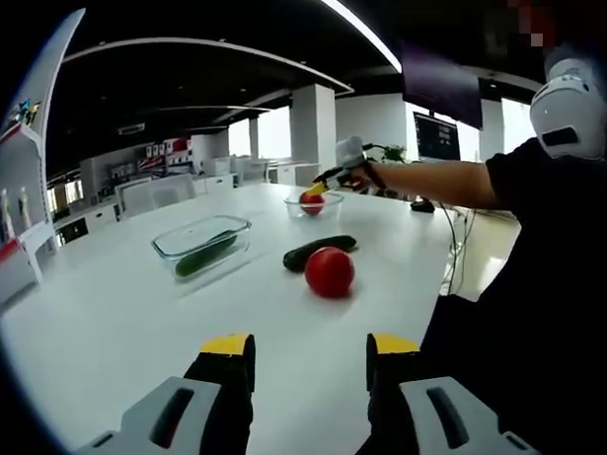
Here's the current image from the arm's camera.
what's the real distance the spot at <401, 186> to the spot at <346, 350>
[millimetres] Number only.
384
Can you tell how far the spot at <163, 293> is from the camera, in millimetres? Number only.
276
Check: the spot at <218, 345> nearer than 120 mm to camera?
yes
